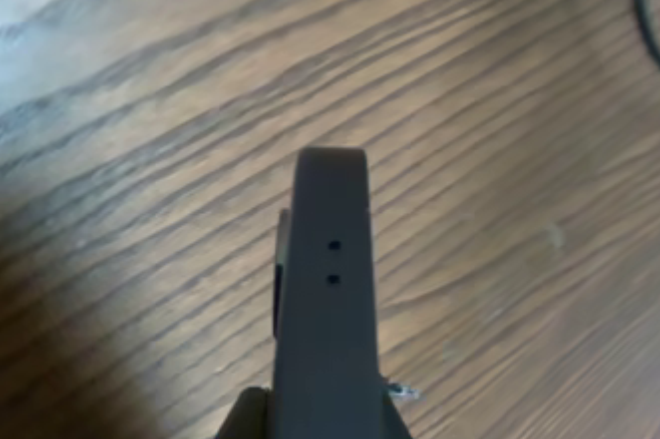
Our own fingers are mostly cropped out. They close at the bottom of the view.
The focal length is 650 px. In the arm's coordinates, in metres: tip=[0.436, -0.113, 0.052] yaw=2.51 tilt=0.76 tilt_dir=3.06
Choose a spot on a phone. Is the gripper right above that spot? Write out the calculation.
Phone: pixel (328, 332)
Going straight down, the gripper lands at: (101, 322)
Gap right in the picture ≈ -0.001 m
Gap up in the picture ≈ 0.015 m
Picture right, in the arm's axes = (cos(yaw), sin(yaw)) = (cos(2.51), sin(2.51)) = (-0.807, 0.590)
Picture up, in the arm's axes = (-sin(yaw), cos(yaw)) = (-0.590, -0.807)
Move = gap right × picture right + gap up × picture up = -0.001 × (-0.807, 0.590) + 0.015 × (-0.590, -0.807) = (-0.008, -0.013) m
Target = tip + move = (0.436, -0.113) + (-0.008, -0.013) = (0.428, -0.126) m
Distance to move = √((-0.008)² + (-0.013)²) = 0.015 m
Lined up (within 0.02 m)? 0.015 < 0.02, so yes
